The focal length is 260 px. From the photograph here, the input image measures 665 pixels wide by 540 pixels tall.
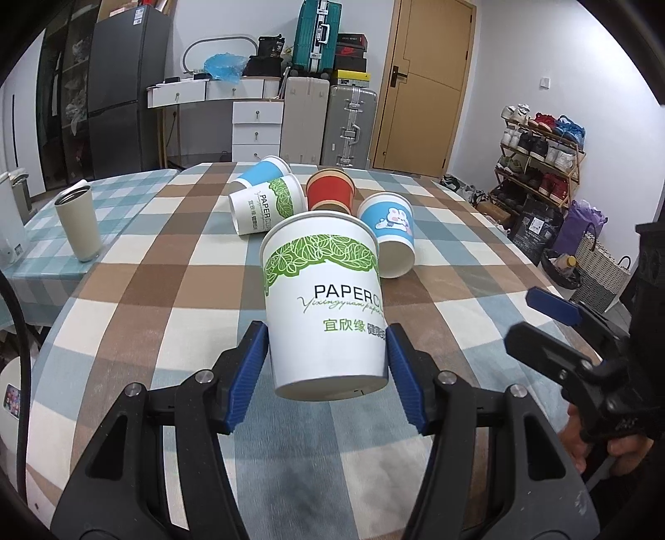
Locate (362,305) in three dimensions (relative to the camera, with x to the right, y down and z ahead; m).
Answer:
(0.015, 0.017, 0.108)

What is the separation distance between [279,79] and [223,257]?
5.754ft

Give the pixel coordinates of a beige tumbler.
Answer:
[79,222]

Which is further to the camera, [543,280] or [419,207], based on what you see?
[419,207]

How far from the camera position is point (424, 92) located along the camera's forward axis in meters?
2.09

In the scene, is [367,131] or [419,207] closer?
[419,207]

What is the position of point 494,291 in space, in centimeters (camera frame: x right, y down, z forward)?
(24.2, 3.7, 31.4)

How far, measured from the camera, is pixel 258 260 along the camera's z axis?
11.81 inches

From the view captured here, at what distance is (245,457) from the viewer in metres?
0.13

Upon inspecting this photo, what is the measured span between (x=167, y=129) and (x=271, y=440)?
2.85 meters

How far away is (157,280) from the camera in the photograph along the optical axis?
0.25 metres

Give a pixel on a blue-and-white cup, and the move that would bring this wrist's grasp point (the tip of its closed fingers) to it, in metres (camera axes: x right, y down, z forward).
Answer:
(260, 172), offset (-0.103, -0.179, 0.236)

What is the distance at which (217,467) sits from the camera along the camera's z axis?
0.142ft

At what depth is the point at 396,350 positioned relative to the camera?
9.8 cm

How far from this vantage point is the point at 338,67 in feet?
4.78

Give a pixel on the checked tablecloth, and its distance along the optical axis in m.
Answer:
(166, 290), 0.237 m

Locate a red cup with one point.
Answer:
[330, 192]

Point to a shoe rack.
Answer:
[536, 162]

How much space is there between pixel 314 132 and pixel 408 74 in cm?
139.4

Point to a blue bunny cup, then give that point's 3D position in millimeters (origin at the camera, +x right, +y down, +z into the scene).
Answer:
(390,232), at (70, -38, 278)

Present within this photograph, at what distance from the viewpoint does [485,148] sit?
2.14 metres

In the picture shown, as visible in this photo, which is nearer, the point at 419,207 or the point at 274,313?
the point at 274,313
